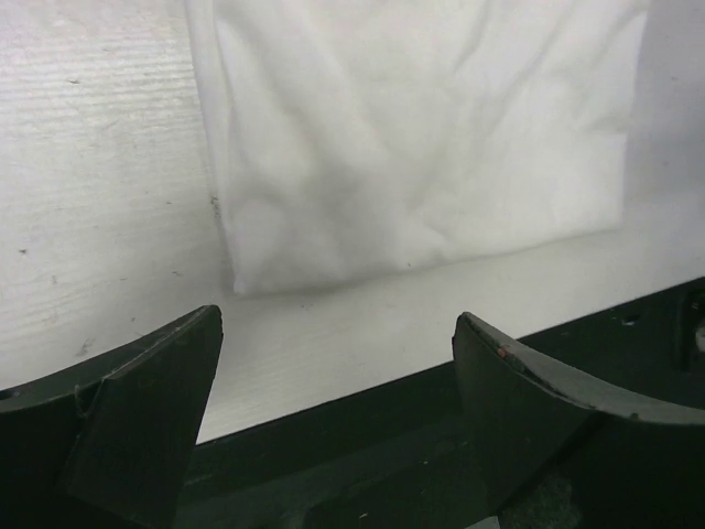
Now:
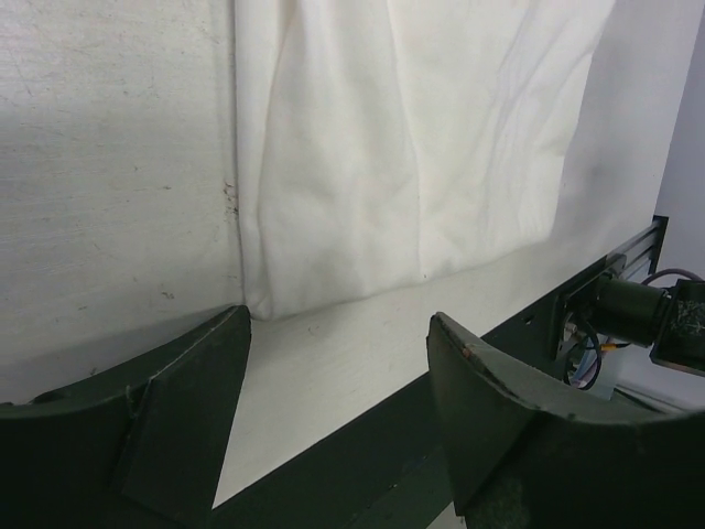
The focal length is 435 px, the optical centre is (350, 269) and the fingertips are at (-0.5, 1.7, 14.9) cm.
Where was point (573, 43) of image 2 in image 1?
[603, 10]
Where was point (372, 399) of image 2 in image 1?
[384, 375]
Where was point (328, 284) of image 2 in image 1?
[304, 271]
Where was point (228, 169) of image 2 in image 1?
[213, 186]
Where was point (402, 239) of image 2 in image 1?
[371, 232]
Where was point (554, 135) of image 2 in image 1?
[603, 111]
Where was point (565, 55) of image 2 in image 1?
[595, 24]
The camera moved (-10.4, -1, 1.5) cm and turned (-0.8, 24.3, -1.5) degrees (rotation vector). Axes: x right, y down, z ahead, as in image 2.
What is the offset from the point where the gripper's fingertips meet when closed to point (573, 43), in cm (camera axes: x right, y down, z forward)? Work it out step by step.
In image 1: (603, 10)
Lens distortion: small
With the camera's turn undone = (603, 10) rotated by (0.8, -24.3, 1.5) degrees = (401, 41)
Disparity in x = 401 - 573 = -172 px
Pixels from centre = 401 - 350 = 51 px
Depth = (focal length · move right - pixels from centre · move ahead) / disparity = (435 · (-10.4) - 51 · 1.5) / (-172) = (-4524 - 76.5) / (-172) = -4600.5 / (-172) = 26.7 cm
Right of the camera ≈ 13.9 cm
Down from the camera ≈ -14.1 cm
Offset = (right, down, depth) - fingertips = (13.9, -14.1, 26.7) - (-0.5, 1.7, 14.9) = (14.4, -15.8, 11.8) cm
Between the fingers? no
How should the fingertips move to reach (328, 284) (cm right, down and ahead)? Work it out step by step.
In image 1: (304, 271)
Lens distortion: small
With the camera's turn undone = (304, 271) rotated by (0.8, -24.3, 1.5) degrees = (95, 261)
Disparity in x = 95 - 328 = -233 px
Pixels from centre = 95 - 350 = -255 px
Depth = (focal length · move right - pixels from centre · move ahead) / disparity = (435 · (-10.4) - (-255) · 1.5) / (-233) = (-4524 - (-382.5)) / (-233) = -4141.5 / (-233) = 17.8 cm
Right of the camera = (x - centre x) · depth / focal length = (328 - 350) · 17.8 / 435 = -0.9 cm
Down from the camera = (y - centre y) · depth / focal length = (284 - 269) · 17.8 / 435 = 0.6 cm
Offset = (right, down, depth) - fingertips = (-0.9, 0.6, 17.8) - (-0.5, 1.7, 14.9) = (-0.4, -1.1, 2.9) cm
Between the fingers? no
